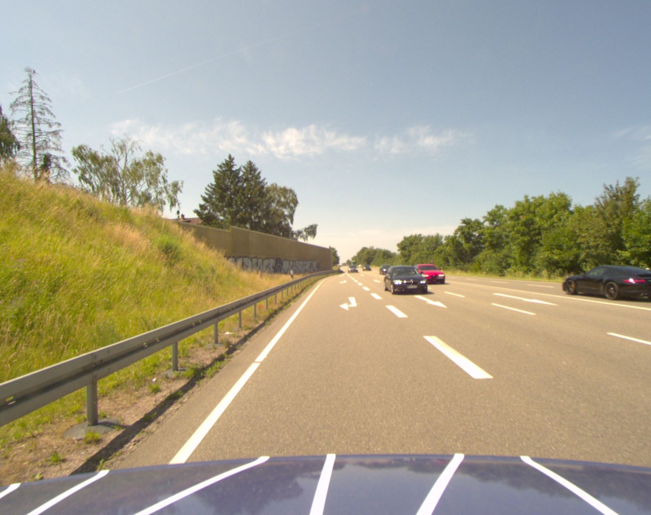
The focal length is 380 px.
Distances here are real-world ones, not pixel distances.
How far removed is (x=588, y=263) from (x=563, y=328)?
91.3ft

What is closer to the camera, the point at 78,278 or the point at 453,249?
the point at 78,278

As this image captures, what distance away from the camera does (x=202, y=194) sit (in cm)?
5718

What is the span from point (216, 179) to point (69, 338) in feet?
165

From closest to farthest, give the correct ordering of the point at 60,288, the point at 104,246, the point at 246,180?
the point at 60,288 < the point at 104,246 < the point at 246,180

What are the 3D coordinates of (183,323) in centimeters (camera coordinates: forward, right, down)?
(1167, -438, 202)

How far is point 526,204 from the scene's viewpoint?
135 ft

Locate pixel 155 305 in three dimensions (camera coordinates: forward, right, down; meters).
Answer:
(11.47, -5.13, 1.47)

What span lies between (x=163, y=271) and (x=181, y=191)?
2881cm

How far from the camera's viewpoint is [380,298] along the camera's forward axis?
18.1m

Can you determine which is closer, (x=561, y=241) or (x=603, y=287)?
(x=603, y=287)

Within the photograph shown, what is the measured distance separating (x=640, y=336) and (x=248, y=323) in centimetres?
963

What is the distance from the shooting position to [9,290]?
24.0 ft

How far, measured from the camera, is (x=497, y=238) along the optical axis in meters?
50.7

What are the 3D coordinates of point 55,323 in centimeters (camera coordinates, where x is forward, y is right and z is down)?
(748, -529, 130)

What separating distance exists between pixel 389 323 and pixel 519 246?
36.0 meters

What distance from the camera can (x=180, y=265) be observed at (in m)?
18.0

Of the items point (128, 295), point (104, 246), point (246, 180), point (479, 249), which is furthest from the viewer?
point (479, 249)

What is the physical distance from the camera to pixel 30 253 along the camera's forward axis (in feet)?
31.2

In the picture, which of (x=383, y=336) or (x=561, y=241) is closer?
(x=383, y=336)

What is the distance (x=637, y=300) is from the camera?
12402 mm

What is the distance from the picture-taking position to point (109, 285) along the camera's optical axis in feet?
37.4

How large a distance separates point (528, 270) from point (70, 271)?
40.9 m
